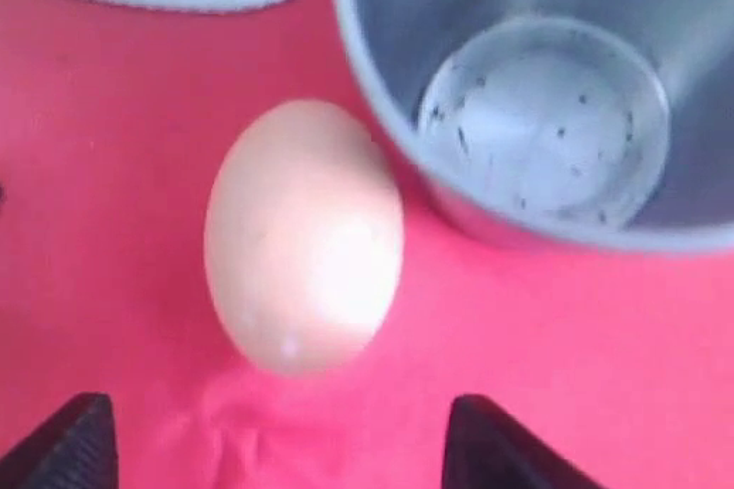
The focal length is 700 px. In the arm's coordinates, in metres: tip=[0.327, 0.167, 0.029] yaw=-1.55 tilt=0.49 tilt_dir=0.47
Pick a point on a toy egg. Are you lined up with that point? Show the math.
Toy egg: pixel (303, 234)
Going straight down, the gripper lands at: (314, 402)
Error right in the picture ≈ 0.003 m
Error up in the picture ≈ 0.036 m
Picture right, in the arm's axes = (cos(yaw), sin(yaw)) = (cos(-1.55), sin(-1.55)) = (0.021, -1.000)
Picture up, in the arm's axes = (-sin(yaw), cos(yaw)) = (1.000, 0.021)
Move = error right × picture right + error up × picture up = 0.003 × (0.021, -1.000) + 0.036 × (1.000, 0.021) = (0.036, -0.002) m
Target = tip + move = (0.327, 0.167) + (0.036, -0.002) = (0.363, 0.165) m
Distance to move = √(0.036² + (-0.002)²) = 0.036 m
Lined up (within 0.02 m)? 0.036 ≥ 0.02, so no
